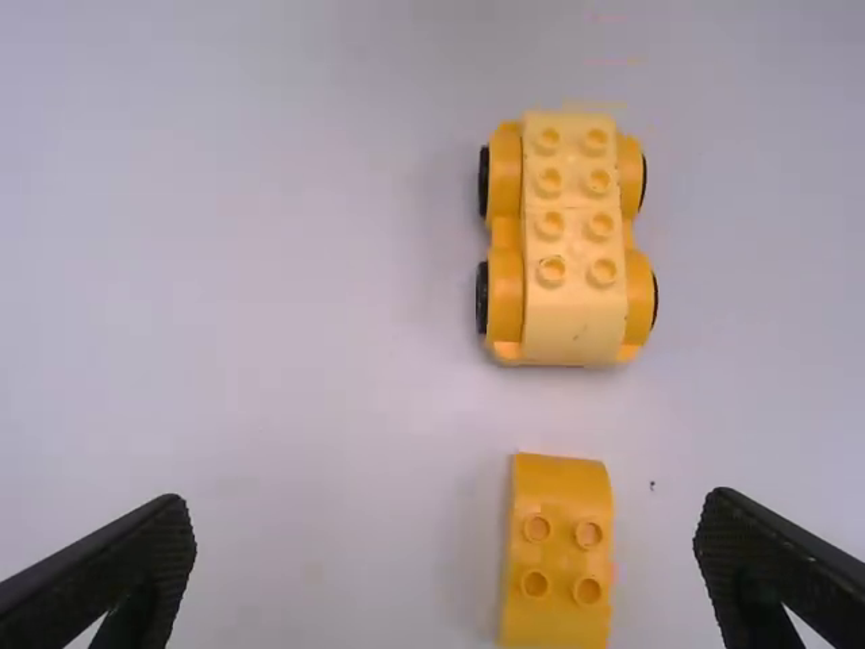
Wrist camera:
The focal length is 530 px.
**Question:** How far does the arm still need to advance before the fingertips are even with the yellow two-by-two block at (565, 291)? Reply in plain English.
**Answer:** For the fingertips to be even with the yellow two-by-two block at (565, 291), the arm must advance 8.5 centimeters.

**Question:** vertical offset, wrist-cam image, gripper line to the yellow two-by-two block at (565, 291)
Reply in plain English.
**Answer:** Measured in the wrist cam image, the yellow two-by-two block at (565, 291)'s vertical distance from the end effector's aim line is 1.0 centimeters up.

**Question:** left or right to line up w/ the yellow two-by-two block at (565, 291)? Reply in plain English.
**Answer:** For alignment with the yellow two-by-two block at (565, 291), the direction of travel is right.

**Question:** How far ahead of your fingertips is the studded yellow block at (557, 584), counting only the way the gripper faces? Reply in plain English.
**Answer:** Depth-wise, along the approach, the studded yellow block at (557, 584) lies in front of the fingers by 3.9 centimeters.

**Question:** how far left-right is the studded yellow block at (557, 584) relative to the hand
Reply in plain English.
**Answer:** Centering the tool tip on the studded yellow block at (557, 584) calls for a sideways translation of 3.4 centimeters to the right.

